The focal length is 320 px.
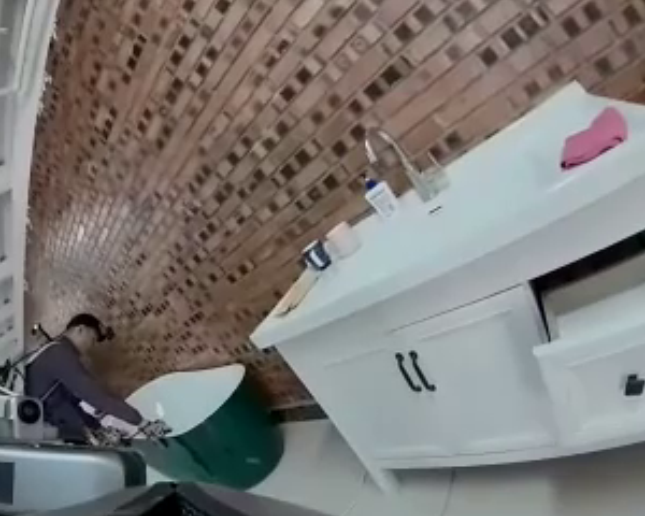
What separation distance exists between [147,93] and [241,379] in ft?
4.79

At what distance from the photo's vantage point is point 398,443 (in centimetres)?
93.9

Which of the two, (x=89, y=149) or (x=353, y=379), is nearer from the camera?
(x=353, y=379)

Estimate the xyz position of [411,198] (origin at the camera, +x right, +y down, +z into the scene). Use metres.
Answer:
(0.282, -0.186, 1.104)

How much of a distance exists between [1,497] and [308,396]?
1.80 metres

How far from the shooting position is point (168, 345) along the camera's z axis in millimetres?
2168

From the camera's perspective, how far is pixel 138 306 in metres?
2.08

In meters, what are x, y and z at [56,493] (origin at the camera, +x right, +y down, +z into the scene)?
(-0.107, 0.102, 0.083)

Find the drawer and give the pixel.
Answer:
(633, 351)

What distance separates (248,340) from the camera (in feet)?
5.82

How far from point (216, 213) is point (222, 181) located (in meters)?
0.17

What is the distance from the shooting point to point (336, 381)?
3.057 ft

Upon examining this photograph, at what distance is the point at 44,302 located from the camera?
118.43 inches

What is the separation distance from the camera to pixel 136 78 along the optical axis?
1.24 metres

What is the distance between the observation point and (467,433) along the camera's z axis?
820mm

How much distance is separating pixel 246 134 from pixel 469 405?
1130mm

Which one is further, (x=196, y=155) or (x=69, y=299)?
(x=69, y=299)

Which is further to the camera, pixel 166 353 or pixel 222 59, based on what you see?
pixel 166 353
